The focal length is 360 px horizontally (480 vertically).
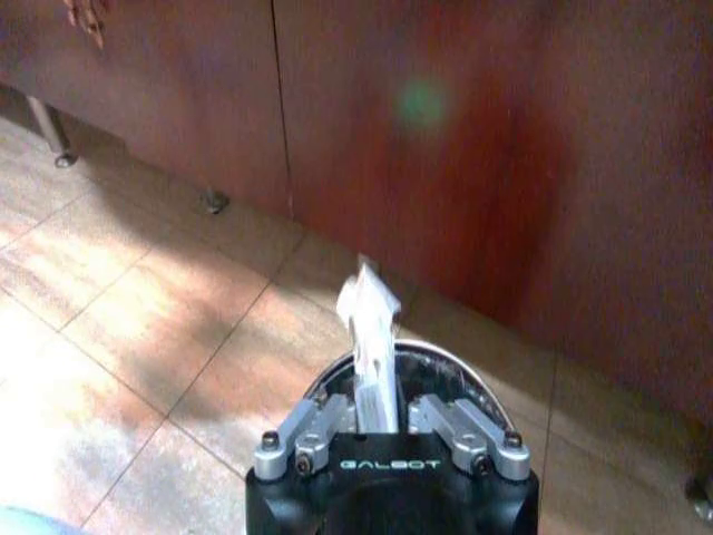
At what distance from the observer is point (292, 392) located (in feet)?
2.11

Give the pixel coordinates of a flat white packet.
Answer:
(371, 324)
